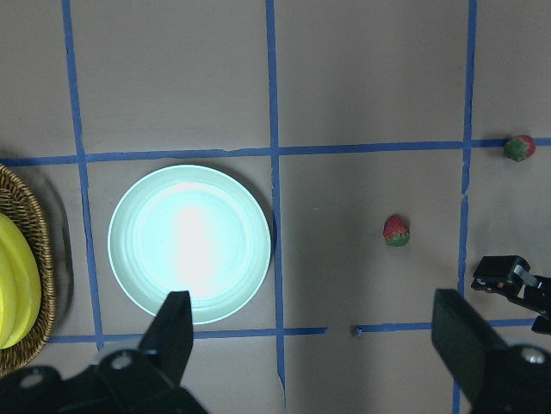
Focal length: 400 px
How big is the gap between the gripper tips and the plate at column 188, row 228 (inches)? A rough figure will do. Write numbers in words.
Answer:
Fourteen inches
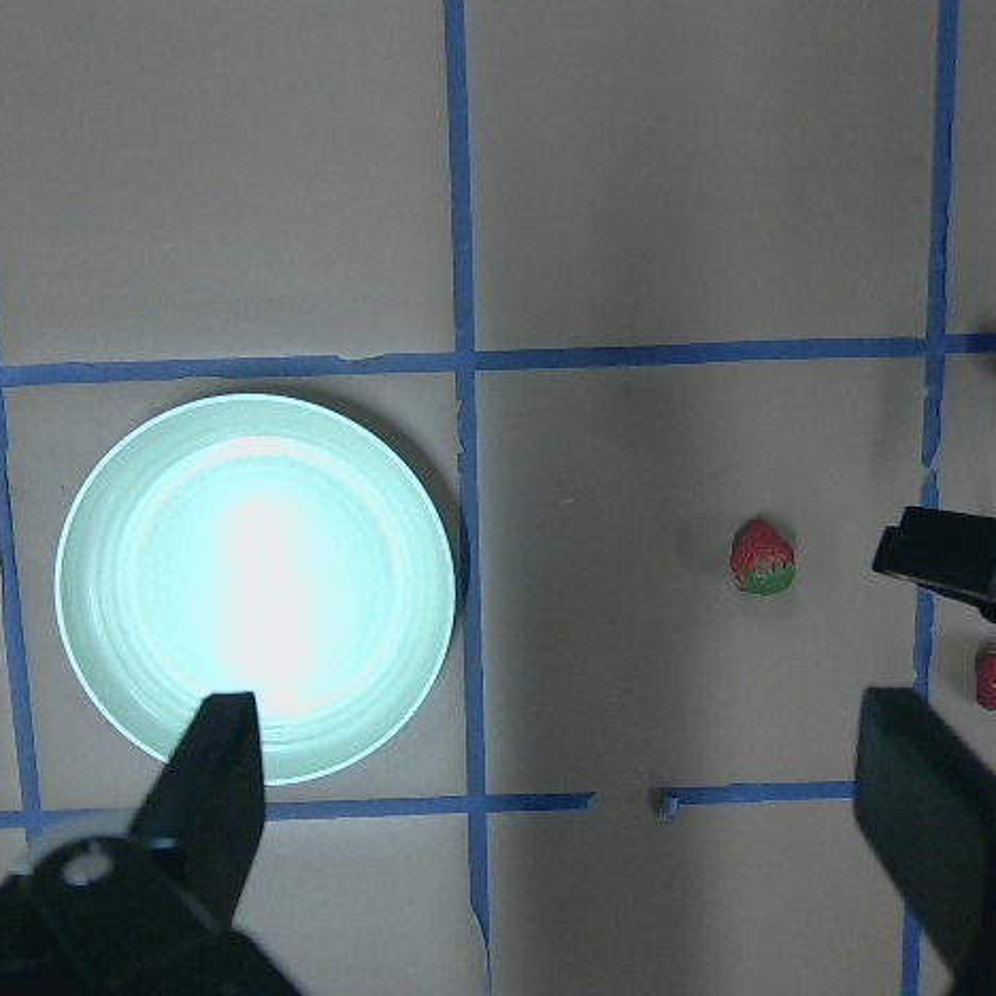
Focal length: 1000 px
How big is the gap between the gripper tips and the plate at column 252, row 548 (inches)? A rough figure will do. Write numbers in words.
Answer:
Fourteen inches
